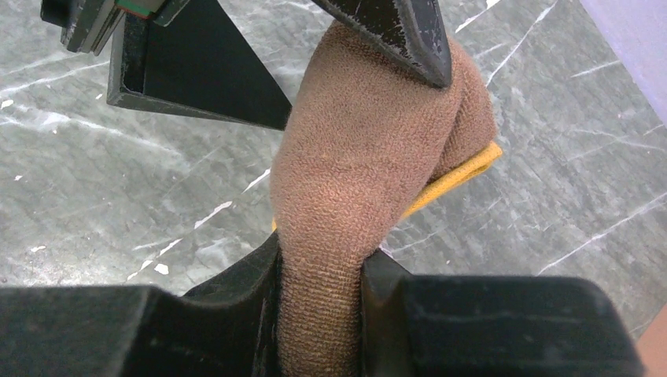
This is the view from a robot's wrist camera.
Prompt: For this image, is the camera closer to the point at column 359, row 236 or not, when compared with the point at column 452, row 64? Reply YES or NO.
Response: YES

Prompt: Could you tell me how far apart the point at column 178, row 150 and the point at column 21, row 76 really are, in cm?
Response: 10.7

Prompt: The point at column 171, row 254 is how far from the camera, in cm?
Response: 23.2

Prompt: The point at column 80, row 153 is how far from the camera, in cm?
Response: 22.5

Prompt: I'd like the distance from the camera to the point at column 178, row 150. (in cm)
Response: 23.9

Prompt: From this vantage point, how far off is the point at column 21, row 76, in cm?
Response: 22.1

